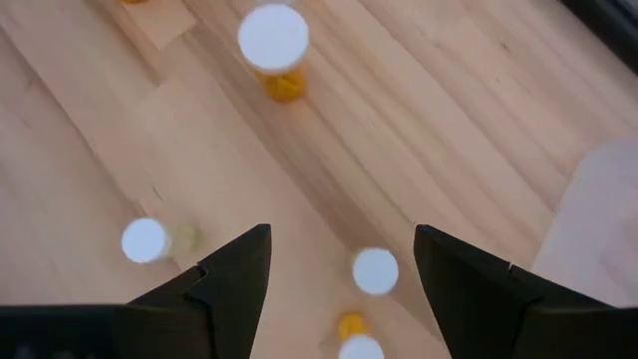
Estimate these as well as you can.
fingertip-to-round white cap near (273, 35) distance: 16 centimeters
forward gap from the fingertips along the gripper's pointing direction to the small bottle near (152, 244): 7 centimeters
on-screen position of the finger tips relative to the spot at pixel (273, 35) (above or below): below
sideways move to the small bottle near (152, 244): left 11 centimeters
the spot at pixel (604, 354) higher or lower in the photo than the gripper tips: lower
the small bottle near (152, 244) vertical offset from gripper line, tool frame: down 5 centimeters
